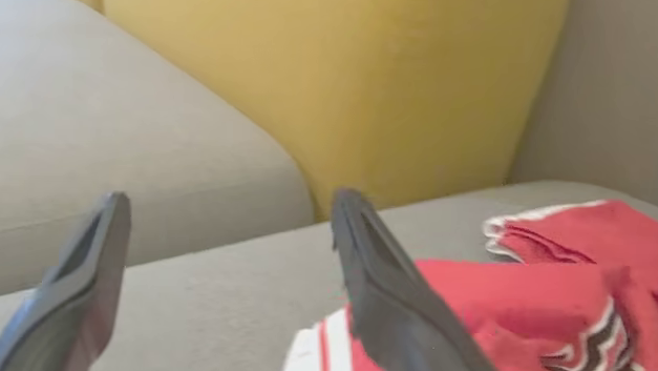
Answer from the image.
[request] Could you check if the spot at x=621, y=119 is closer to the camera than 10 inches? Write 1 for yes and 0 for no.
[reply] 0
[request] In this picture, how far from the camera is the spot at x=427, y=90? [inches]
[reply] Roughly 24.4 inches.
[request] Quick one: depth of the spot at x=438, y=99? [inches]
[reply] Roughly 25.1 inches.
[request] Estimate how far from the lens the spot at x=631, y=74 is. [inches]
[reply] Roughly 27.8 inches.
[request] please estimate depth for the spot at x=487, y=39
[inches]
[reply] Roughly 25.1 inches.
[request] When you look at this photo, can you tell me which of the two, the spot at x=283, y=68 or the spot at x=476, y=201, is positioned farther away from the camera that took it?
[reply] The spot at x=283, y=68.
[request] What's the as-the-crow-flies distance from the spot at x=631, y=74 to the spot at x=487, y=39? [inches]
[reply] Roughly 8.0 inches.
